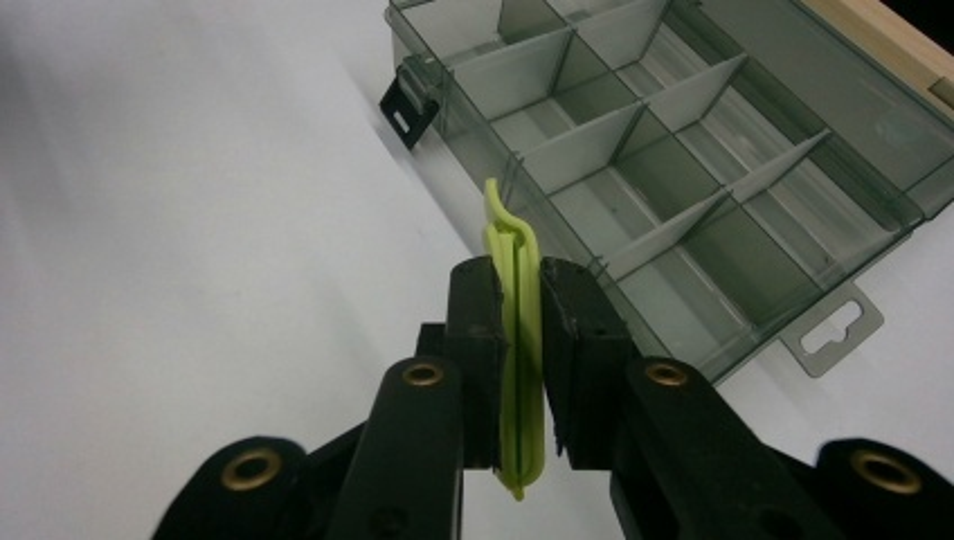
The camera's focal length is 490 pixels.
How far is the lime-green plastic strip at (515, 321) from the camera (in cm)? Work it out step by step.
Physical size ≈ 4.9 cm
Opposite edges: (509, 213), (525, 485)
Size in the image = sqrt((525 - 509)^2 + (485 - 213)^2) = 272 px
Depth = focal length * physical size / size in the image = 490 * 4.9 / 272 = 8.8 cm
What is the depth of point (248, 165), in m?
0.210
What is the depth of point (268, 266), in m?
0.191
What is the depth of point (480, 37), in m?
0.252
